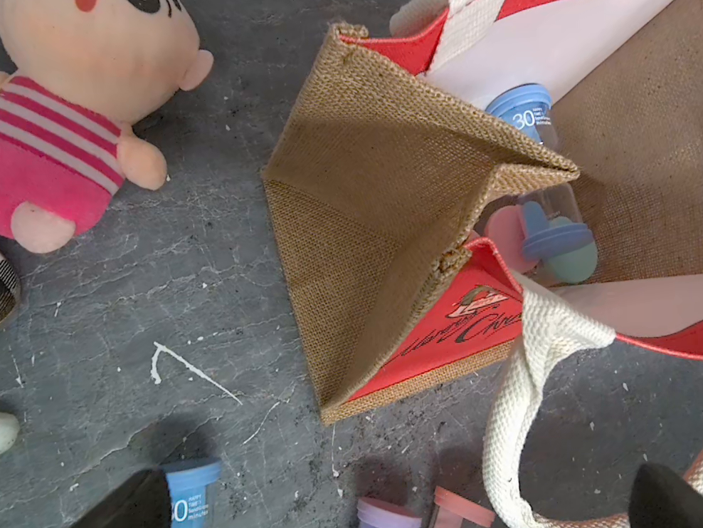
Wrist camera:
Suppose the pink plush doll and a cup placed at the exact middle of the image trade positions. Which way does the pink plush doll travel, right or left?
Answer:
Right.
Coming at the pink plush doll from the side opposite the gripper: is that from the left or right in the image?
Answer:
Left.
